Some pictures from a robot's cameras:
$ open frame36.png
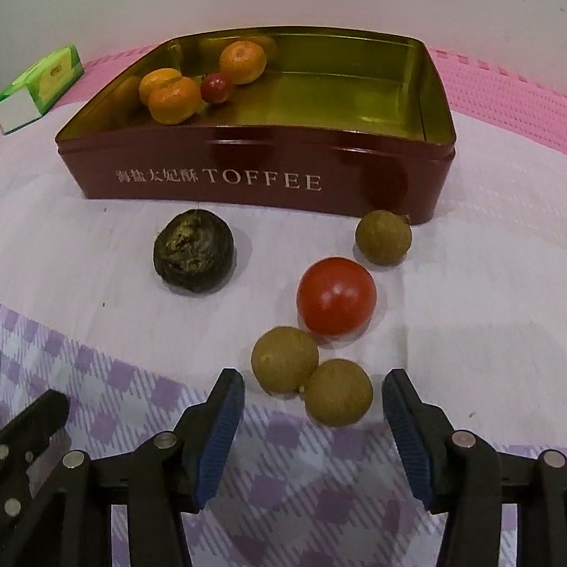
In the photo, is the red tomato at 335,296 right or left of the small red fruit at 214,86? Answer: Right
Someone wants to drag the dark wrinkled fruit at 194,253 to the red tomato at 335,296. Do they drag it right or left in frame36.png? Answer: Right
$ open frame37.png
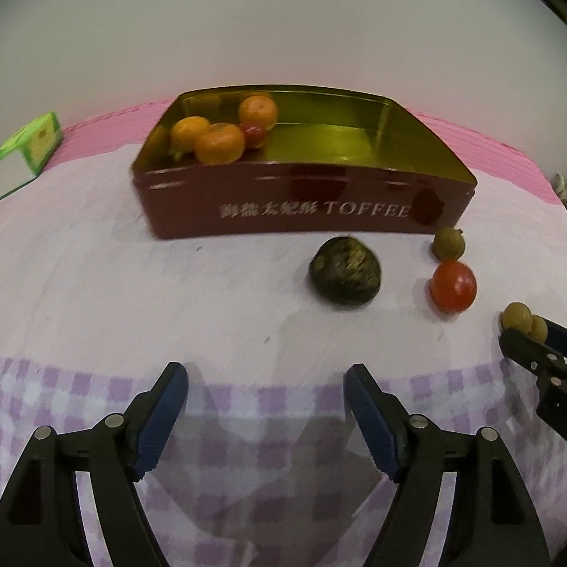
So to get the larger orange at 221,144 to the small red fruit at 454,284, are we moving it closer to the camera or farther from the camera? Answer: Closer
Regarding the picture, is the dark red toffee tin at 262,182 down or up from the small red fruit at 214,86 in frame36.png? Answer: Down
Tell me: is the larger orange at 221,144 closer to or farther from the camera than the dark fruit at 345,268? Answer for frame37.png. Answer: Farther
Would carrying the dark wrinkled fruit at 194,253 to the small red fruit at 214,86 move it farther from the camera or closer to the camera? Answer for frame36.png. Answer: Farther
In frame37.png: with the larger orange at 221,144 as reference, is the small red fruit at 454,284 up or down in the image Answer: Down
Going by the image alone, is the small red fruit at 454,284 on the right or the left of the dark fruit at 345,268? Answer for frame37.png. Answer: Right
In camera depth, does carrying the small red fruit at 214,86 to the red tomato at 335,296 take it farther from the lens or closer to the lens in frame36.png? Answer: Closer
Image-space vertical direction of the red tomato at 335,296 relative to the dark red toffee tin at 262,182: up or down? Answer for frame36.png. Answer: Down
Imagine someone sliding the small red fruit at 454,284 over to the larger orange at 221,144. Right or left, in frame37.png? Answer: Left
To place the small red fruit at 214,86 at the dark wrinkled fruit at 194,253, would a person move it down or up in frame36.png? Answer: Down
